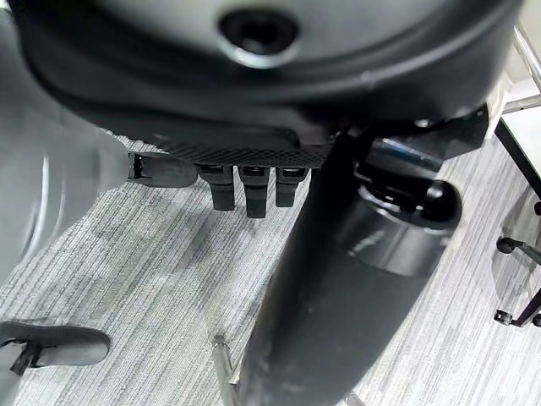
1. Do you think the spot at pixel (521, 222) or the spot at pixel (145, 307) is closer to the camera?
A) the spot at pixel (145, 307)
B) the spot at pixel (521, 222)
A) the spot at pixel (145, 307)
2. Find the depth of the spot at pixel (71, 351).
A) 48 centimetres
B) 186 centimetres
C) 119 centimetres
D) 76 centimetres
A) 48 centimetres
3. The spot at pixel (23, 285) is how far from the camera?
A) 48 centimetres
B) 74 centimetres
C) 30 centimetres
A) 48 centimetres
4. Depth reading at the spot at pixel (180, 246)?
A) 58 centimetres
B) 32 centimetres
A) 58 centimetres
5. What depth does the camera see the spot at pixel (196, 201) at?
A) 105 centimetres
B) 188 centimetres
C) 336 centimetres
D) 59 centimetres
D) 59 centimetres
6. What is the depth value of the spot at pixel (118, 340)?
A) 21 centimetres
B) 87 centimetres
C) 55 centimetres
D) 34 centimetres
C) 55 centimetres
